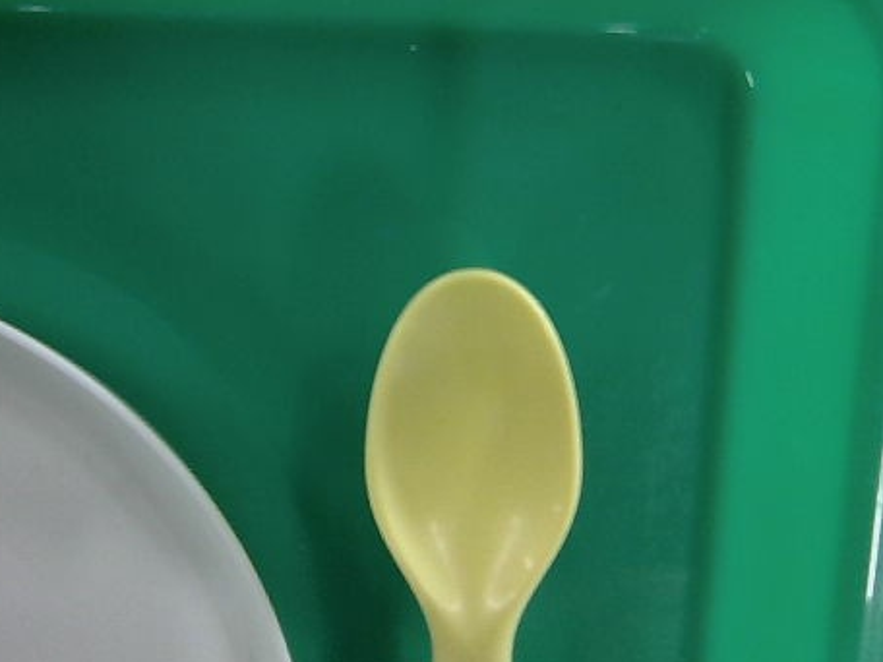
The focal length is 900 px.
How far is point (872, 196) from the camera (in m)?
0.163
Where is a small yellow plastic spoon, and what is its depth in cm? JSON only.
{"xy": [471, 424], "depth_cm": 15.3}
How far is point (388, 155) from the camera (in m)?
0.169
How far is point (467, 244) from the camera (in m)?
0.173
